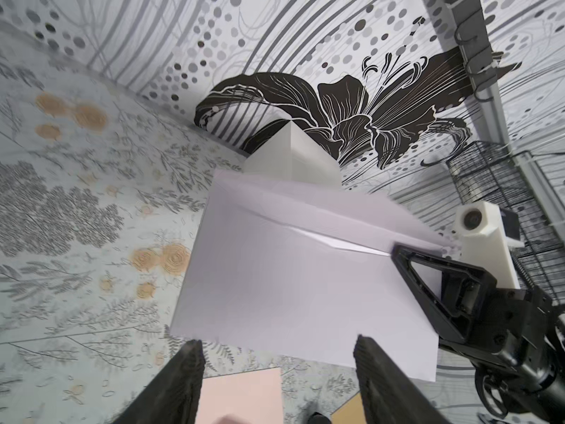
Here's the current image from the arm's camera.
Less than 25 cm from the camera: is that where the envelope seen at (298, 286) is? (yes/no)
Yes
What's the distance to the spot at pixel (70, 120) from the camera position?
32.0 cm
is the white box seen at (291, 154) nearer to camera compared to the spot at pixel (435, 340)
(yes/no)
No
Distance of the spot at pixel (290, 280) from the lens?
18.6 cm
